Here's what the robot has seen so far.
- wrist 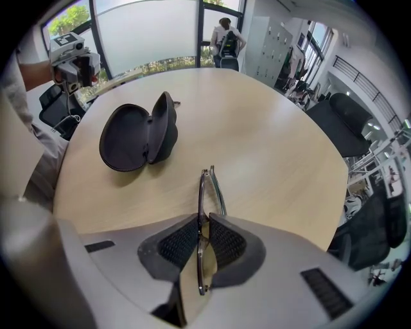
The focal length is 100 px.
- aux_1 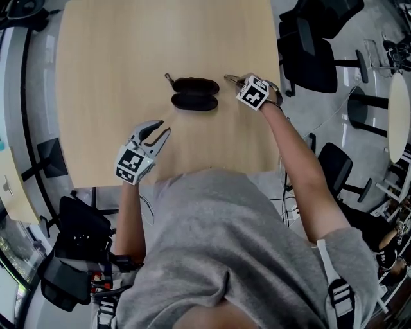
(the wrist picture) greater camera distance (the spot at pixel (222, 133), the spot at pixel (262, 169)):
The spot at pixel (222, 133).
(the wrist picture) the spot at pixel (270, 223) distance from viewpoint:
4.3 inches.
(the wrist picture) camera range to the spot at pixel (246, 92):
12.0 inches.
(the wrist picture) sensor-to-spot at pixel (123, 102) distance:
10.5 inches.
